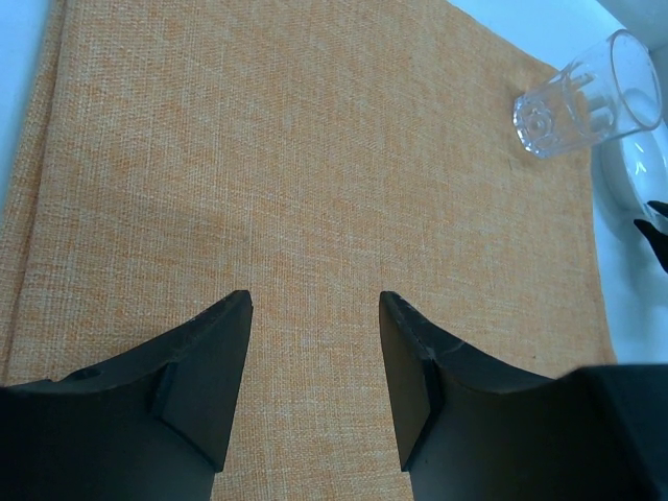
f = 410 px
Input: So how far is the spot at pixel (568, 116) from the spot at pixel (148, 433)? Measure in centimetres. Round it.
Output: They're about 38 cm apart.
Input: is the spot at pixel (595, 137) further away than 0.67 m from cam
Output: no
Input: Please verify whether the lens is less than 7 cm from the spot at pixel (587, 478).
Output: yes
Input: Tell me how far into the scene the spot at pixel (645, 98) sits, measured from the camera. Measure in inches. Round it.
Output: I'd say 13 in.
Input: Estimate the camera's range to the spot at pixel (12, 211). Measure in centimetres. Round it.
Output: It's 16 cm away.
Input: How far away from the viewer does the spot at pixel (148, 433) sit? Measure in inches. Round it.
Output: That's 3 in.
